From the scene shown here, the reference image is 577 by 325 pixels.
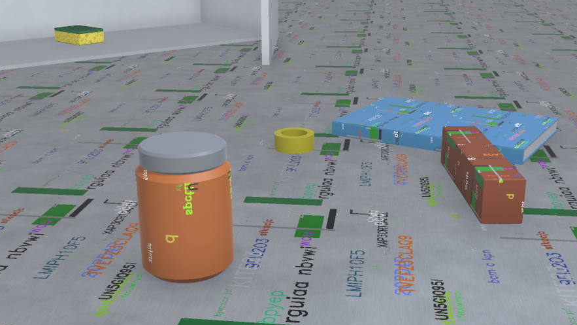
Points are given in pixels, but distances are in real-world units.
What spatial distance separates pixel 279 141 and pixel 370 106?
7.81 inches

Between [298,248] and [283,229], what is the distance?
0.135 feet

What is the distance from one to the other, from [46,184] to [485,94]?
0.699m

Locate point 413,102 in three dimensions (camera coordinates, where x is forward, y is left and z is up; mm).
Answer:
(1035, -175, 83)

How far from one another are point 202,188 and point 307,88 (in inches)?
27.68

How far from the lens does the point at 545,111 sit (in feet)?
3.465

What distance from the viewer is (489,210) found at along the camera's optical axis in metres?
0.657

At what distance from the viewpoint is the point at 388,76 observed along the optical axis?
4.277 ft

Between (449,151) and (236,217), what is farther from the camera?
(449,151)

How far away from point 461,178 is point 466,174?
1.9 cm

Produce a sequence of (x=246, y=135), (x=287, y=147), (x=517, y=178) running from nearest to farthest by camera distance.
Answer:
(x=517, y=178) < (x=287, y=147) < (x=246, y=135)

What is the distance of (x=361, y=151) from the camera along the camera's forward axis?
2.875 feet

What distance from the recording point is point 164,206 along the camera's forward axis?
53.2 cm

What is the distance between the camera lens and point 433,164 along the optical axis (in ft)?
2.713

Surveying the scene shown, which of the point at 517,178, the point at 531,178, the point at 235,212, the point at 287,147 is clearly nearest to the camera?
the point at 517,178

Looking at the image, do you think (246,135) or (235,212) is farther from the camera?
(246,135)

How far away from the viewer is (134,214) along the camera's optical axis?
68.8 cm

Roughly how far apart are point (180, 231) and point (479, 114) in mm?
555

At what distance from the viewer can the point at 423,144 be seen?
881 millimetres

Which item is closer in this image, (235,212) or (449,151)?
(235,212)

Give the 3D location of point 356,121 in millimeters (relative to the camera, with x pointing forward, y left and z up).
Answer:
(937, -86, 51)

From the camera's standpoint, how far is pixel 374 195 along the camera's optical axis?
2.403 feet

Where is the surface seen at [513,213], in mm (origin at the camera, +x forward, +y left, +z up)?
(658, -200, -45)
